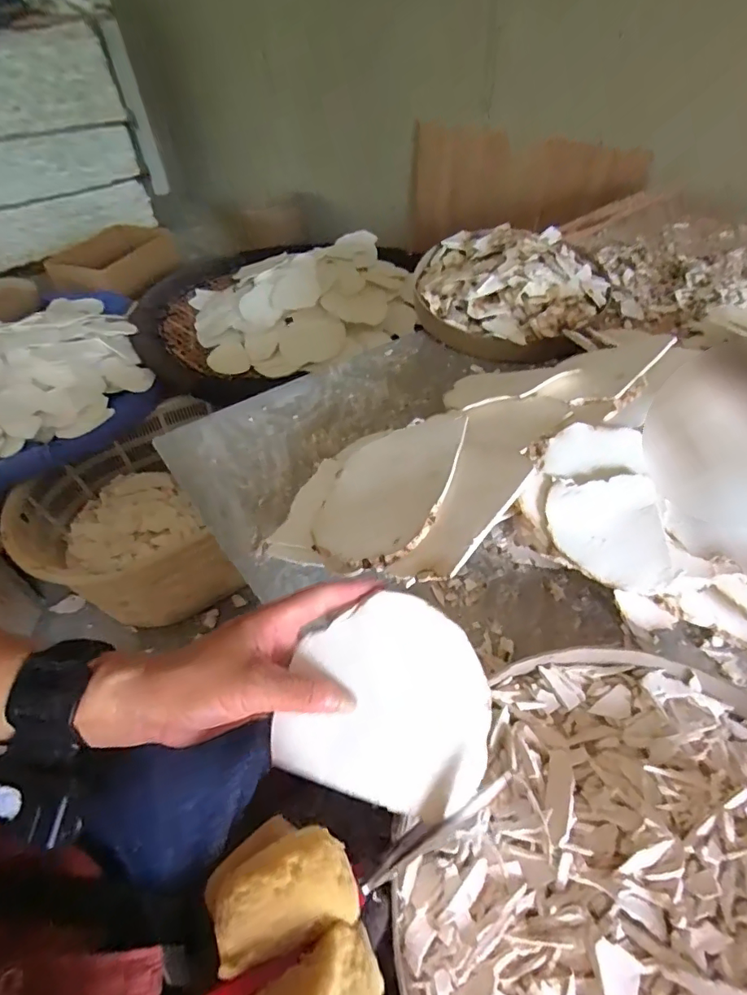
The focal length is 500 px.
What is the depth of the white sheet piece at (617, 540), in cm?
40.9
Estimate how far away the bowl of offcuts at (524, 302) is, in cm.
78.0
